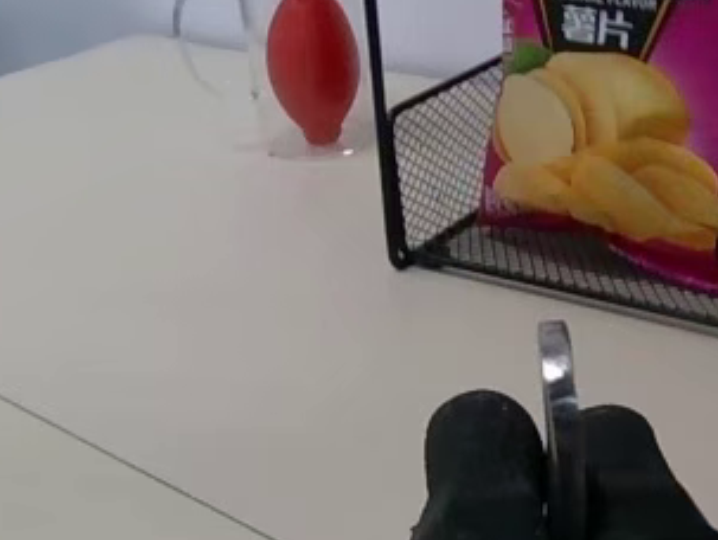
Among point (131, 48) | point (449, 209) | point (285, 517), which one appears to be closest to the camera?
point (285, 517)

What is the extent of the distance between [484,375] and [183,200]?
0.231 metres

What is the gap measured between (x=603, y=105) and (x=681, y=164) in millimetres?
34

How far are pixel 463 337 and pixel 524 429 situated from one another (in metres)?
0.252

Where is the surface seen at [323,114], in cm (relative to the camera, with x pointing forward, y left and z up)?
(52.4, 1.8, 8.3)

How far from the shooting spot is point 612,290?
351mm

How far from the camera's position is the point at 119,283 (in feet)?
1.347

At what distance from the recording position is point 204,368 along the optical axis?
0.339m

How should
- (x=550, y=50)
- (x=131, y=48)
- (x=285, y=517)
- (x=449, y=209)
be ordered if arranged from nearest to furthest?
(x=285, y=517) → (x=550, y=50) → (x=449, y=209) → (x=131, y=48)

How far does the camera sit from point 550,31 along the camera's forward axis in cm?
32.7

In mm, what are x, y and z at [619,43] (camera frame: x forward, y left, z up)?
(310, -87, 74)

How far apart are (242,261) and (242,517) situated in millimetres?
173

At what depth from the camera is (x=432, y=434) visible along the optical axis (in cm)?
9.2

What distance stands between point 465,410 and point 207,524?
0.187 metres

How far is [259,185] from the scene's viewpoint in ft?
1.643

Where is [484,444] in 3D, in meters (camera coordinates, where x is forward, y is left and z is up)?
(0.085, -0.012, -0.016)

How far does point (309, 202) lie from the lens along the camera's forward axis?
0.473 meters

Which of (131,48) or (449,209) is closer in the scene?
(449,209)

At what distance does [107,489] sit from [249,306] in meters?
0.115

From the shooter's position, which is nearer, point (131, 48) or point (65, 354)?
point (65, 354)

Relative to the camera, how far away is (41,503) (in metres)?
0.279

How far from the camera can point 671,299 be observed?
1.122ft
